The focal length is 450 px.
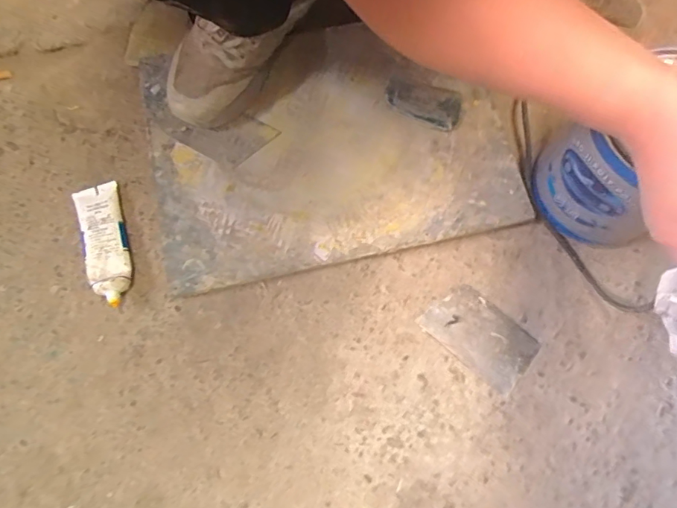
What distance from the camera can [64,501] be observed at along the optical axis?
47.0cm

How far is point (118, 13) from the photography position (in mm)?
596

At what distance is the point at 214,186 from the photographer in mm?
550

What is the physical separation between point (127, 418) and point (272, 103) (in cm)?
41.0

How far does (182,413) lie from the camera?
491 millimetres

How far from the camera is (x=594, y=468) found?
49.6 cm

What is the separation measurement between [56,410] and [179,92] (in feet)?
1.245

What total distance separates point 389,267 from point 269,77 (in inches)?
11.55

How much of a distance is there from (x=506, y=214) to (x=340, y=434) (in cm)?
32.0

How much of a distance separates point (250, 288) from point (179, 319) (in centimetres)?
8.7

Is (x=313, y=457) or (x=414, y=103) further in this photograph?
(x=414, y=103)

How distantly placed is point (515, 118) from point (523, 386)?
1.138 feet

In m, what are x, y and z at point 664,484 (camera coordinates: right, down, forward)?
(0.358, 0.253, 0.494)

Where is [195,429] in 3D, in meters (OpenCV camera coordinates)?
(-0.154, 0.189, 0.485)

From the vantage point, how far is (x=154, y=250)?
21.06 inches

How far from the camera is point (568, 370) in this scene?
518 mm

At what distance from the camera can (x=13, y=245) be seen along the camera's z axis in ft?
1.731

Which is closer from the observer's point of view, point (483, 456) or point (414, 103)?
point (483, 456)

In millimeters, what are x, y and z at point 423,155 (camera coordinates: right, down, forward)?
(106, -123, 563)

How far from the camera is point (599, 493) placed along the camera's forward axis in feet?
1.610

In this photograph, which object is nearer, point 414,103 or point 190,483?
point 190,483
